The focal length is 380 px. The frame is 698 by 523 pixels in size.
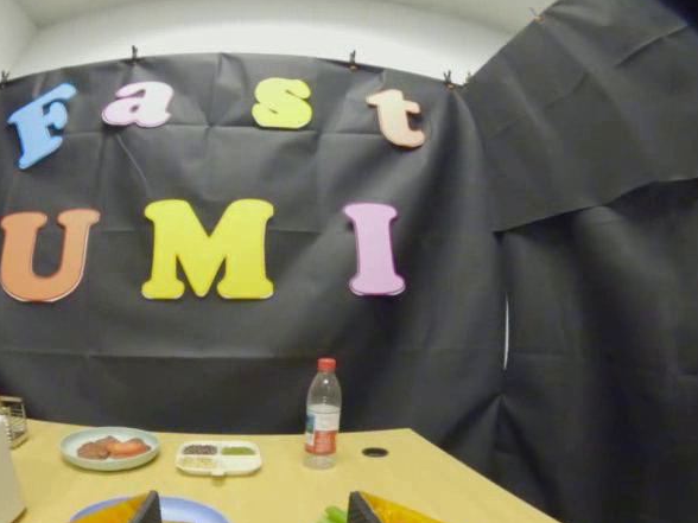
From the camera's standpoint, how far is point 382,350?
3.438ft

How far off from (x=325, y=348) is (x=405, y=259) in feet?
1.209

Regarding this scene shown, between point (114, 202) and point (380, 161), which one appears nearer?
point (114, 202)

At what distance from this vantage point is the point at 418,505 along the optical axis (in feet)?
1.473

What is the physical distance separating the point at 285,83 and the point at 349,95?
217 mm

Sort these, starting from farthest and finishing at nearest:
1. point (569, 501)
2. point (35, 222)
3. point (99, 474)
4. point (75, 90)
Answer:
point (75, 90), point (35, 222), point (569, 501), point (99, 474)

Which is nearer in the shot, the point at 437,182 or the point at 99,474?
the point at 99,474

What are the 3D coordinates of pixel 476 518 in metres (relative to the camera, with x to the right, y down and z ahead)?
(0.205, 0.386, 0.391)

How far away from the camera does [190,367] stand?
2.918ft

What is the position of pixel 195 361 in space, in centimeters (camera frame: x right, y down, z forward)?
(-39.4, 29.0, 89.7)

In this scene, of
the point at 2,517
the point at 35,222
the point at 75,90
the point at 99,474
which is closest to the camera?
the point at 2,517

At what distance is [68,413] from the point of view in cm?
74.0

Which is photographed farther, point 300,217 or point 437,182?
point 437,182

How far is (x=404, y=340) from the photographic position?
3.498ft

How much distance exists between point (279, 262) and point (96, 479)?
760 mm

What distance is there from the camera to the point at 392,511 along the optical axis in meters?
0.110

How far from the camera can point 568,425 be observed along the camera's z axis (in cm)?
77.6

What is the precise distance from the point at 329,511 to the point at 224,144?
42.93 inches

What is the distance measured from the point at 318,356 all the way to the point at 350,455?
0.358 m

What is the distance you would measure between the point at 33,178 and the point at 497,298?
1497 mm

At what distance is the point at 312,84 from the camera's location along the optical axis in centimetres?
118.4

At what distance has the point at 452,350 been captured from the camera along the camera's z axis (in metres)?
1.070

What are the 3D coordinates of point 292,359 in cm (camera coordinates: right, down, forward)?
(-14.6, 29.7, 97.0)
